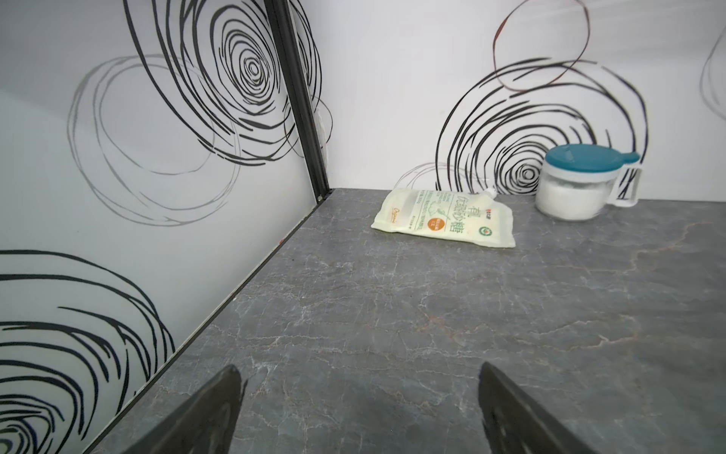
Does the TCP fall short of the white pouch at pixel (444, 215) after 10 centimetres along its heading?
yes

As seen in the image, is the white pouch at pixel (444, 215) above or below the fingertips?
above

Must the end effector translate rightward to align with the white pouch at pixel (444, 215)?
yes

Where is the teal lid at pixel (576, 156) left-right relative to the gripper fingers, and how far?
29.8 centimetres right

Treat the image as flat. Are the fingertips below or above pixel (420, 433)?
above

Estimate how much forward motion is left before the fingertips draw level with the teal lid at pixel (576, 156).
28.7 centimetres

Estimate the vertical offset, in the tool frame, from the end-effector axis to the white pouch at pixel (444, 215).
7.1 centimetres down

